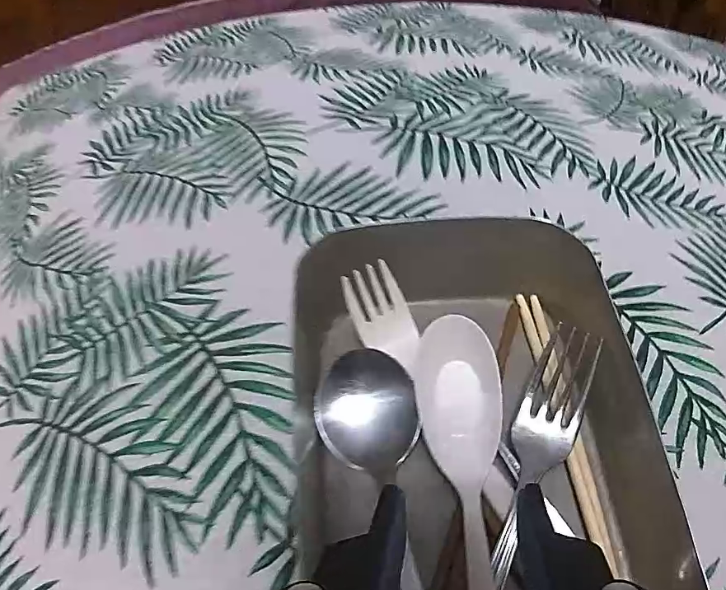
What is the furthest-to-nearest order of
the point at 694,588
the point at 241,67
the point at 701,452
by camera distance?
the point at 241,67 > the point at 701,452 > the point at 694,588

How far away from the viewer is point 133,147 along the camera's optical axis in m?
0.38

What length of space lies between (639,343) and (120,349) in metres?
0.27

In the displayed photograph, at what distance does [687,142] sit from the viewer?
0.35 meters

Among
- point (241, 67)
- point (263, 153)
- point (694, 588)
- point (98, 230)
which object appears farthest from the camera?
point (241, 67)

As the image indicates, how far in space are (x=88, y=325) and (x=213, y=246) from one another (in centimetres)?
8.7

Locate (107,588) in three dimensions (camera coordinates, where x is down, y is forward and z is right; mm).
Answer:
(118, 173, -118)

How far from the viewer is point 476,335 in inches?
7.61

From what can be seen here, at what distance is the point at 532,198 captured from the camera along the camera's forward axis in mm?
303

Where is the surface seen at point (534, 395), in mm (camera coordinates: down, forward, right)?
(44, 210, 75)

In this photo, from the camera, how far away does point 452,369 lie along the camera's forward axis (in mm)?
190

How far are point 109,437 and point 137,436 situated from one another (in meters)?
0.02

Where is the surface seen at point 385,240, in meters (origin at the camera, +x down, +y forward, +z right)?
(-0.024, 0.218, 0.009)

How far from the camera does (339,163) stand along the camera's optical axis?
0.33 metres

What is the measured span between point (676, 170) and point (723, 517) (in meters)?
0.27

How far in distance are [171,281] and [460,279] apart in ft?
0.53

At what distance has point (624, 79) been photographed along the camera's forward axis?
425 mm

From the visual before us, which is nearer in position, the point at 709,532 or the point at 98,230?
the point at 709,532

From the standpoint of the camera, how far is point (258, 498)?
7.73 inches

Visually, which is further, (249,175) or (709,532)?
(249,175)

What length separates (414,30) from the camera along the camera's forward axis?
0.49 meters

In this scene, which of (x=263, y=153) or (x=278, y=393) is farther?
(x=263, y=153)

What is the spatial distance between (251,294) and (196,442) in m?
0.08
